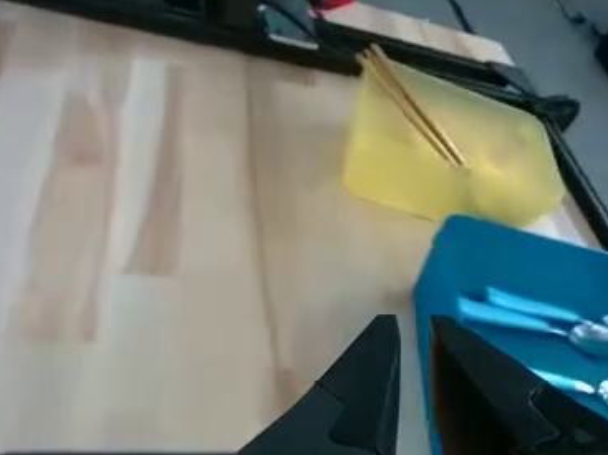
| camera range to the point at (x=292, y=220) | 41.6 centimetres. |
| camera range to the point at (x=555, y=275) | 40.4 centimetres. |
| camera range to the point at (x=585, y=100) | 284.0 centimetres. |
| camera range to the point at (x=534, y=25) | 338.0 centimetres. |
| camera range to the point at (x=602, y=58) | 325.9 centimetres. |
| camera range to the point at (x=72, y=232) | 35.7 centimetres. |
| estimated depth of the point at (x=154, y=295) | 34.2 centimetres. |
